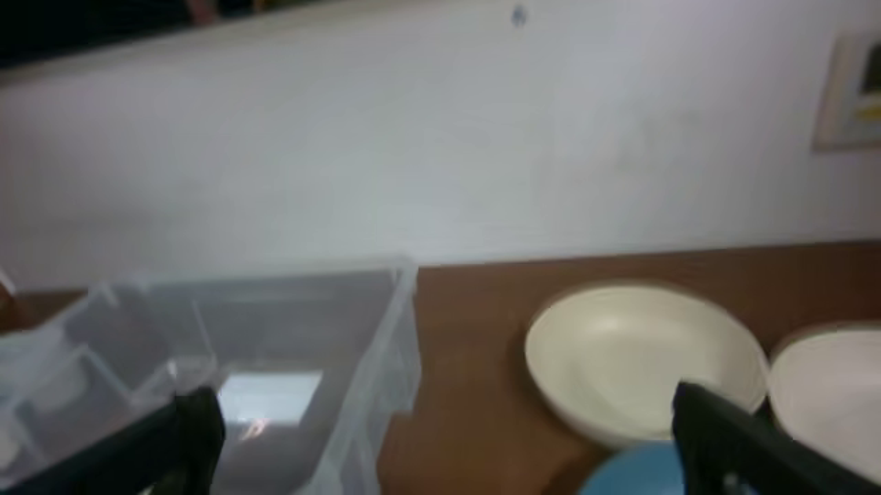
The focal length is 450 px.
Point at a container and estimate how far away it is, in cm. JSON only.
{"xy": [298, 343], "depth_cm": 52.8}
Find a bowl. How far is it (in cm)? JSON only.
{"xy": [625, 337], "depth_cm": 47.4}
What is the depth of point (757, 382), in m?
0.35
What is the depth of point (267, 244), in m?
0.74
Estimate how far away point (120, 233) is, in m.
0.78
